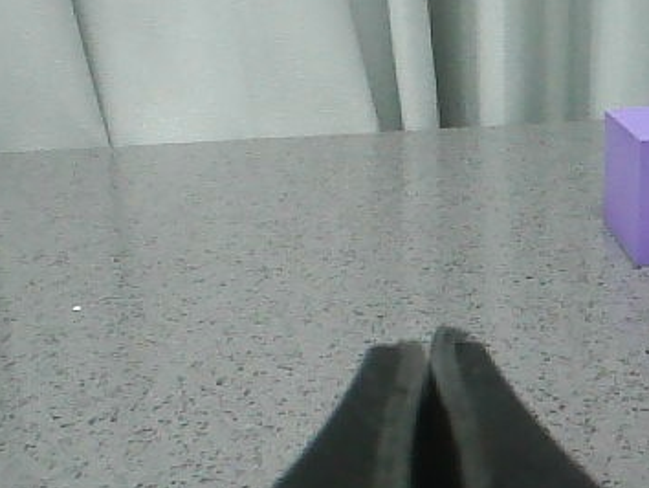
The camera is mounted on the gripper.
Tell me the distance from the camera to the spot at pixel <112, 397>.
around 339 mm
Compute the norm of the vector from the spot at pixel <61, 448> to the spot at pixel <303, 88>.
around 393 mm
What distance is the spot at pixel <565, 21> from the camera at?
around 647 mm
